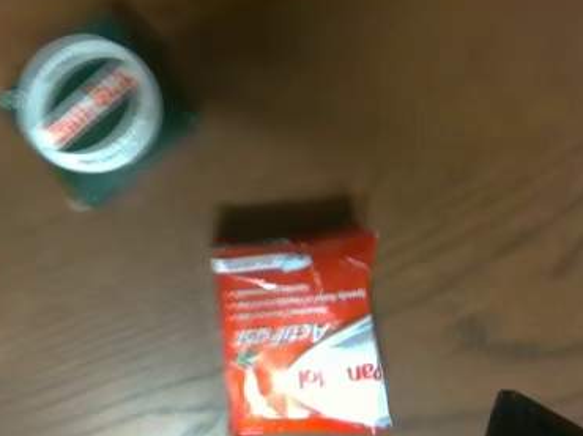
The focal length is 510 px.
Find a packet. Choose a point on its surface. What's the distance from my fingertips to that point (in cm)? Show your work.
Where the fingertips would meet: at (232, 429), depth ≈ 9.5 cm
Packet: at (303, 364), depth ≈ 20.8 cm
Ahead = object depth - fingertip depth = 20.8 - 9.5 = 11.3 cm
Right of the fingertips ≈ 2.9 cm
Down from the fingertips ≈ 1.5 cm
Straight-line distance = sqrt(ahead^2 + right^2 + down^2) = sqrt(11.3^2 + 2.9^2 + 1.5^2) = 11.8 cm
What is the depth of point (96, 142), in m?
0.216
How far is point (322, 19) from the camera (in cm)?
23.7
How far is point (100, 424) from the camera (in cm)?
24.6
